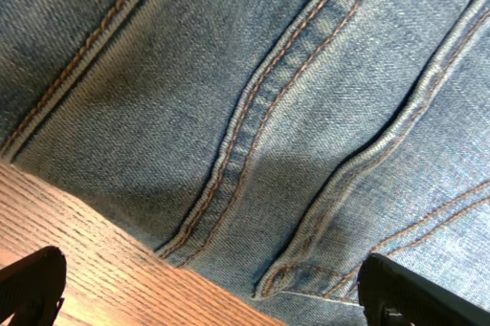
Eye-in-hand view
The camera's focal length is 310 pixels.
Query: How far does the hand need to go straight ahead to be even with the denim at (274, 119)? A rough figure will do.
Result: 4 cm more.
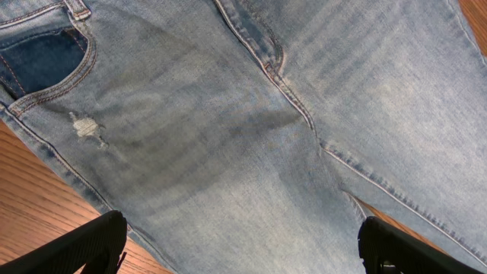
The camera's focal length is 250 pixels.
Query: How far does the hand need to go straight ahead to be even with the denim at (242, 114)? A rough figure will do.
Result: 17 cm more.
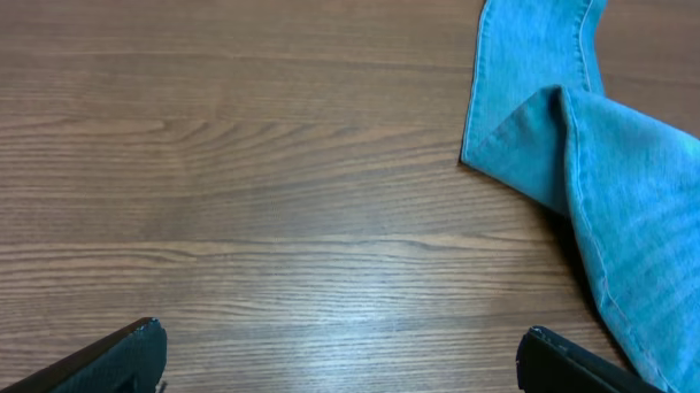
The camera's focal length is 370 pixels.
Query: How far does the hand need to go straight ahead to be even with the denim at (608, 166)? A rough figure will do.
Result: 24 cm more.
